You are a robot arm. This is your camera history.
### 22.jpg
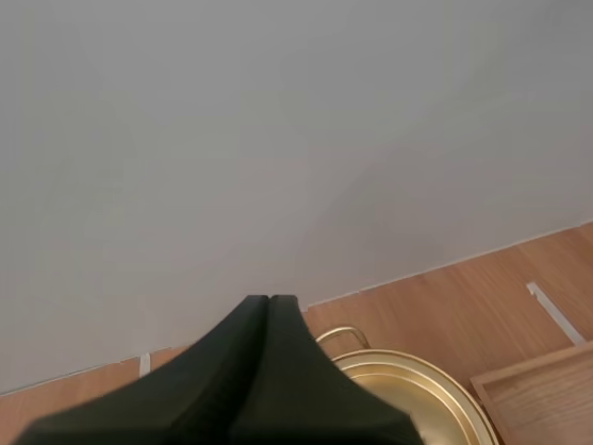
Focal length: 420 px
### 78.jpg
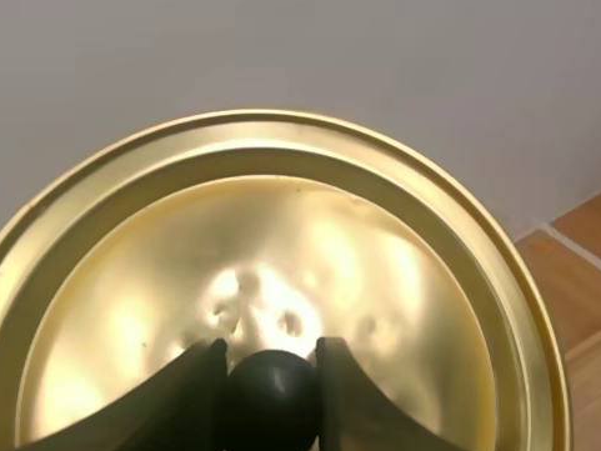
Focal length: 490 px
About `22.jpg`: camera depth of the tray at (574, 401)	0.362 m
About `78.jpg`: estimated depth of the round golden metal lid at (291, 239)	0.152 m
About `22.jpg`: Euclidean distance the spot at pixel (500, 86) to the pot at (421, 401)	0.268 m
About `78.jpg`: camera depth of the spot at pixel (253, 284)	0.148 m
